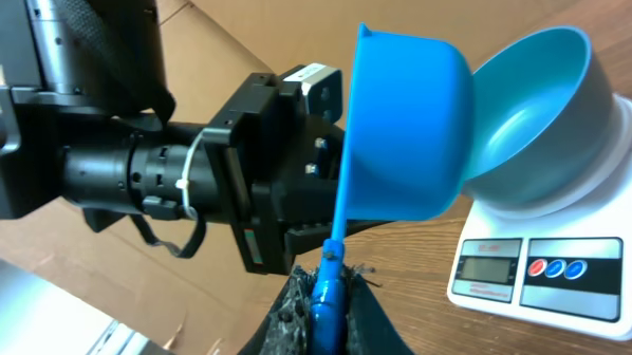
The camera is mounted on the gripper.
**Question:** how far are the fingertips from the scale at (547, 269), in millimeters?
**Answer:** approx 235 millimeters

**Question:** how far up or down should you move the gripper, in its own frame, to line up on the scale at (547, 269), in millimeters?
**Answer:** down 110 millimeters

